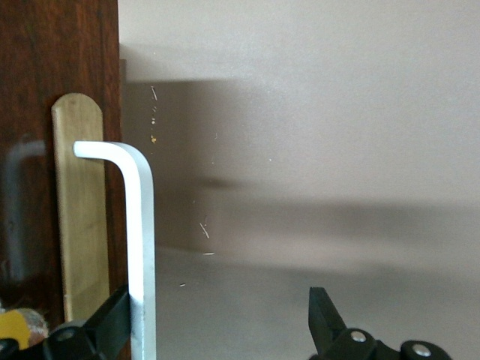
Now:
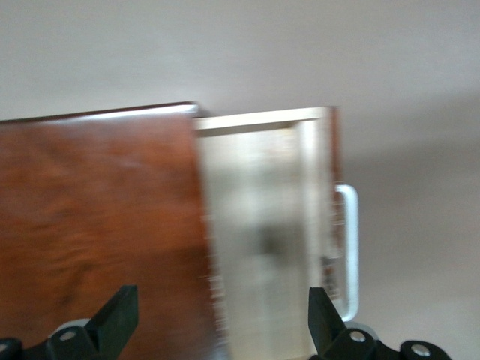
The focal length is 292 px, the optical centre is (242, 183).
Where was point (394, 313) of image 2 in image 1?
out of view
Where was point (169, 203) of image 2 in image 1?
out of view
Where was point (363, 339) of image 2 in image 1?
on the gripper
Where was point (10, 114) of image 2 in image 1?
out of view
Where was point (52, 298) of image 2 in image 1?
out of view
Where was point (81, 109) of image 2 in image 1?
out of view
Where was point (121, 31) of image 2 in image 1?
out of view
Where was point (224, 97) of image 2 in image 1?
[140, 24]
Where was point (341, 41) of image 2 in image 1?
out of view
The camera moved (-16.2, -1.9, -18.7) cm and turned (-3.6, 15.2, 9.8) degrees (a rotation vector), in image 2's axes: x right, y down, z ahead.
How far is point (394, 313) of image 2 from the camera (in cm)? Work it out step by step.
Match in image 1: out of view, so can't triangulate
Depth ≈ 51.5 cm
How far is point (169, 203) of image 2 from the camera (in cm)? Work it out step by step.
Match in image 1: out of view, so can't triangulate
Depth ≈ 22.6 cm
